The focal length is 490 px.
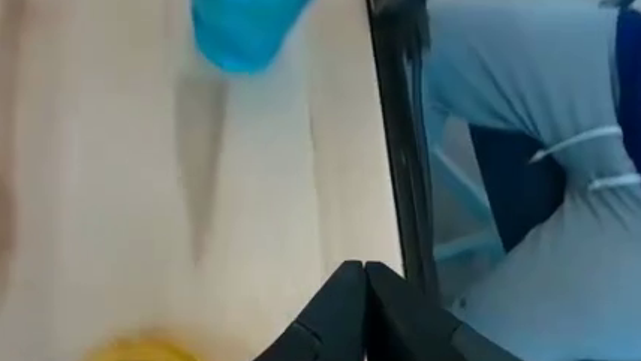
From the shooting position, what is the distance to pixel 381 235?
11.83 inches

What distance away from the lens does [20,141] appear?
0.833 feet

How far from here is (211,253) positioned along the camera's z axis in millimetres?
266

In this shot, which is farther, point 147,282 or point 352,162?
point 352,162

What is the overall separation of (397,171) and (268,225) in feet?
0.30

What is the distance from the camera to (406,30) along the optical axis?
316 mm

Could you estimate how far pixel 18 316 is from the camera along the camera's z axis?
0.749ft

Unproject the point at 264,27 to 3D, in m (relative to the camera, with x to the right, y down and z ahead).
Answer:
(-0.029, -0.079, 0.254)

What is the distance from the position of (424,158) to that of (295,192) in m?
0.09

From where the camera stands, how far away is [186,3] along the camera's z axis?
0.31 metres

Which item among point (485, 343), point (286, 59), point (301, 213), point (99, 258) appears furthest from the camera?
point (286, 59)

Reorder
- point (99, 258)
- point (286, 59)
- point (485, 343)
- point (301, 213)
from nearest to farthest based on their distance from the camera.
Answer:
point (485, 343) → point (99, 258) → point (301, 213) → point (286, 59)

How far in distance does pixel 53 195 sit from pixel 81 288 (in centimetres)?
5.1

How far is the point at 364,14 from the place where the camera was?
13.86 inches

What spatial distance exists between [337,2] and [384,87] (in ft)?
0.24

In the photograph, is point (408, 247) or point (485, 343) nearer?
point (485, 343)

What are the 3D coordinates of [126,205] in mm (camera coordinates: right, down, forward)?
(-104, 14, 260)

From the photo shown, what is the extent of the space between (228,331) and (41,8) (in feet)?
0.70

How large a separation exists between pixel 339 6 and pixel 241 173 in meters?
0.15

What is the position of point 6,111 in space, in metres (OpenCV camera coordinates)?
(-0.165, -0.036, 0.256)

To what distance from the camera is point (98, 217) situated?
0.25 metres

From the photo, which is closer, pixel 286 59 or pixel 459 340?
pixel 459 340

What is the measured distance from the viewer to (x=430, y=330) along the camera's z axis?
0.07m
